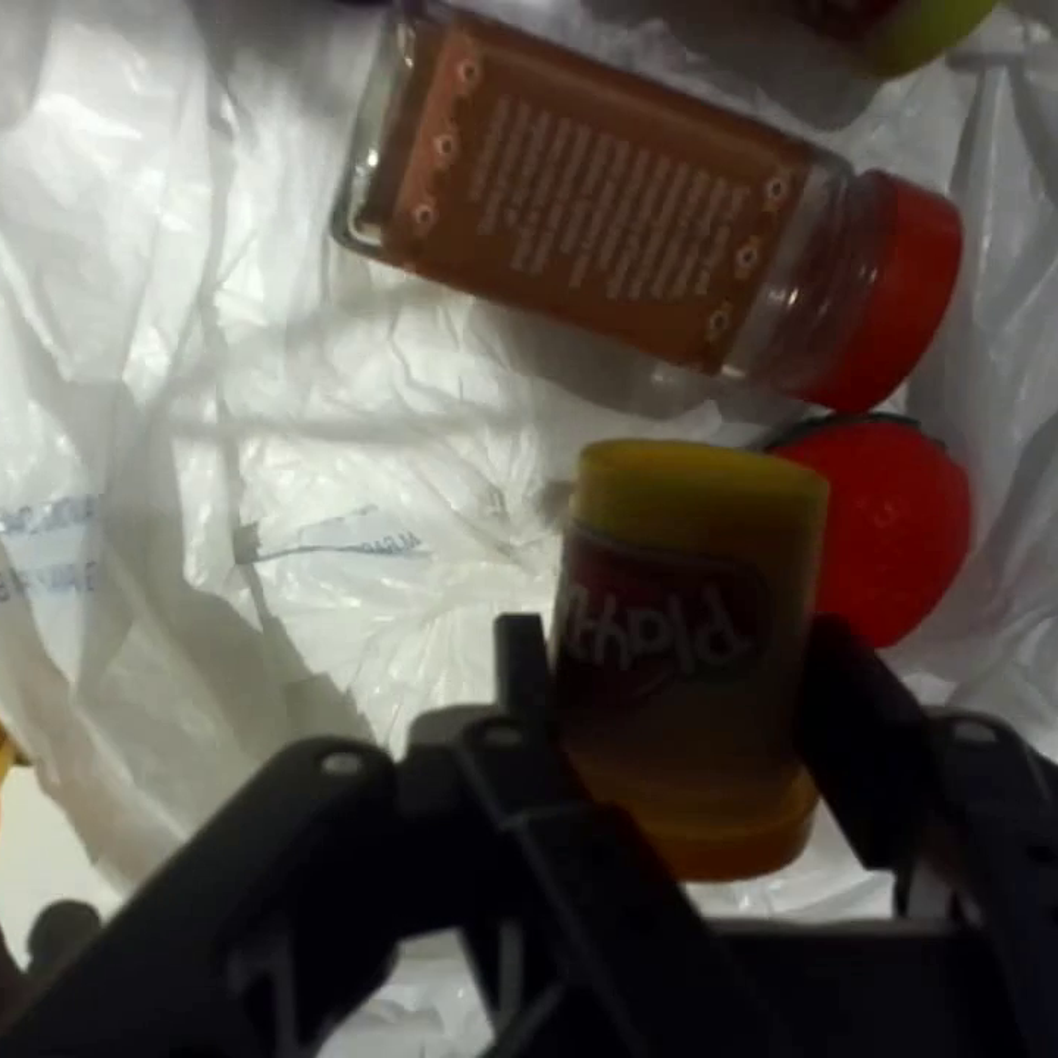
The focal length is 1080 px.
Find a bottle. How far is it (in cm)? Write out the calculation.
Location: (563, 188)
Edge pixels: (359, 113), (941, 318)
Size in the image = sqrt((941 - 359)^2 + (318 - 113)^2) = 617 px
True size ≈ 11.0 cm
Distance from the camera = focal length * true size / size in the image = 1080 * 11.0 / 617 = 19.3 cm
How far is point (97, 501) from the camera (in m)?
0.21
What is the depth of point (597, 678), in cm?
15.5
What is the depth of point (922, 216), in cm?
19.3
